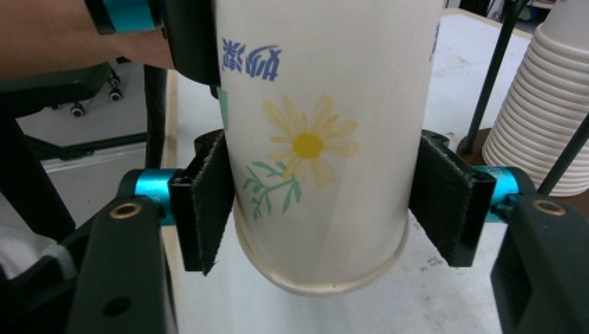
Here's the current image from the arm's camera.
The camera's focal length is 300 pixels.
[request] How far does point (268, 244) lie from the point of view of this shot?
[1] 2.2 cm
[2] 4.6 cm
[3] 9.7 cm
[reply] 3
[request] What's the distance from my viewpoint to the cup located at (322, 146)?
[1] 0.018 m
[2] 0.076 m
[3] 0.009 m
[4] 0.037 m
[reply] 2
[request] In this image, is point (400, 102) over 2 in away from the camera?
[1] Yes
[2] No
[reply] 1
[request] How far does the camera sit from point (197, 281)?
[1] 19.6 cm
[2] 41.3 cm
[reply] 1
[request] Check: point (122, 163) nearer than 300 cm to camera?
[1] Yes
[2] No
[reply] 1
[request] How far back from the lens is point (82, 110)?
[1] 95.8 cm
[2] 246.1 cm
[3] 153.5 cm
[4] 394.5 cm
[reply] 3
